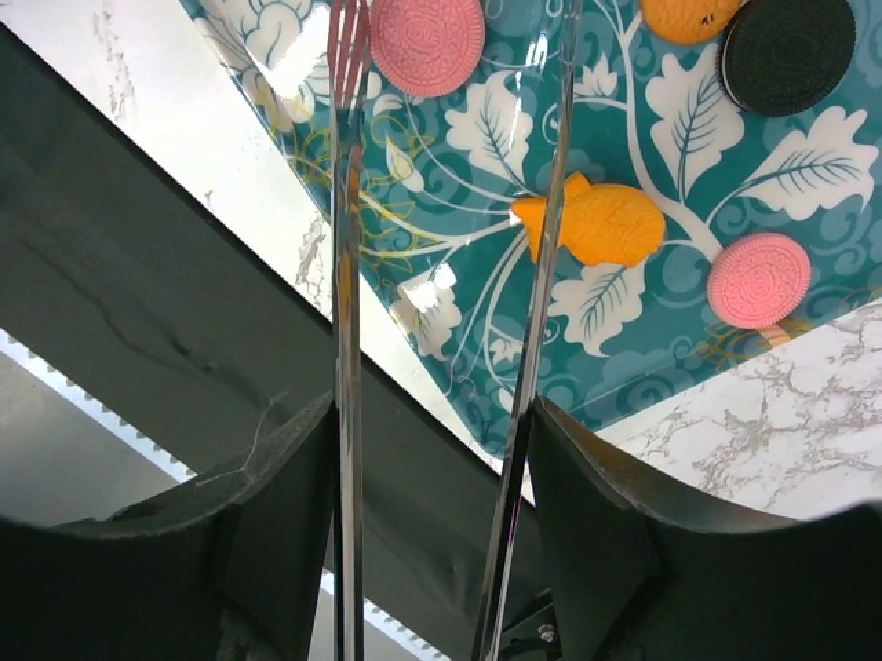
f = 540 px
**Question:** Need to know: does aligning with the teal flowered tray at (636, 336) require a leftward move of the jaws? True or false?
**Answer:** False

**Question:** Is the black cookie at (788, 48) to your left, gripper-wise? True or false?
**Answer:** False

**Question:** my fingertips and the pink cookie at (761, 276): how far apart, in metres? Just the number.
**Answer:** 0.177

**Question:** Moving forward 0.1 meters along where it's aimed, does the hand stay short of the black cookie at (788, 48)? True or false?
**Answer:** True

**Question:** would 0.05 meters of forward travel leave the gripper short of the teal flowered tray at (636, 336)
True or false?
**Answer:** True

